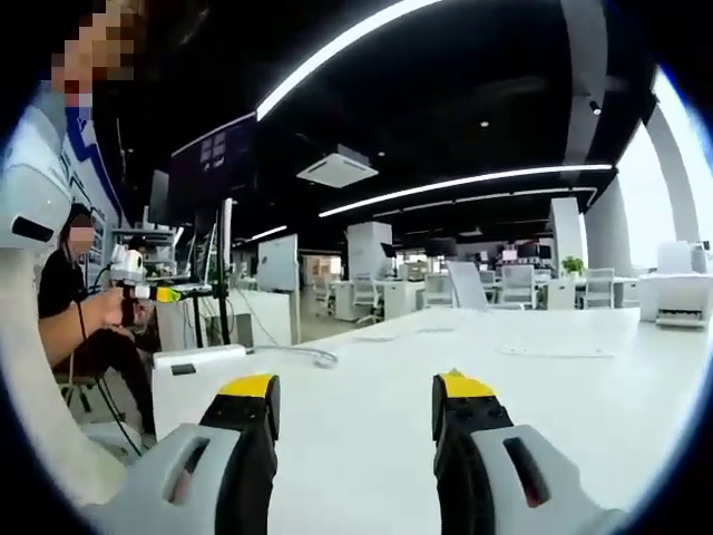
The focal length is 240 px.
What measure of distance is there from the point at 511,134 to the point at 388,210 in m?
2.971

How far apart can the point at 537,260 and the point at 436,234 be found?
2523mm

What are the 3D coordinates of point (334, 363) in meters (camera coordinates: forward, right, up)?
(0.441, -0.042, -0.184)

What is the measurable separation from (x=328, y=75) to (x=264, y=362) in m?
2.446

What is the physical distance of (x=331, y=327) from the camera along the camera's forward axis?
3.921 metres

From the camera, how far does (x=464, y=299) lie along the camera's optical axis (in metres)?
1.300

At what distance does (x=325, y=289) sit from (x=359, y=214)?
175.4cm

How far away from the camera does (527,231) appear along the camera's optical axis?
4295 millimetres

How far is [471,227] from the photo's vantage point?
15.483 ft

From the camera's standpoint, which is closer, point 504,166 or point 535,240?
point 504,166

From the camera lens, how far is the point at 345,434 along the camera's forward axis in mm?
218

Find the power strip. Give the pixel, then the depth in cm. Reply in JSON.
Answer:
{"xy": [201, 360], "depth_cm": 39.0}

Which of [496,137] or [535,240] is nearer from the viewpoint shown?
[496,137]

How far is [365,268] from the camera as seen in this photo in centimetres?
487.2

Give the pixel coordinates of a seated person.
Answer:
(84, 323)

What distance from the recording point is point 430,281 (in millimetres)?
3797

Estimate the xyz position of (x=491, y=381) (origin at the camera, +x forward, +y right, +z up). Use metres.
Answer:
(0.309, 0.224, -0.182)

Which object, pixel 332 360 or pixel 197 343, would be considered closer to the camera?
pixel 332 360

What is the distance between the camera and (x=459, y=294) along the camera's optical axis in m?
1.287
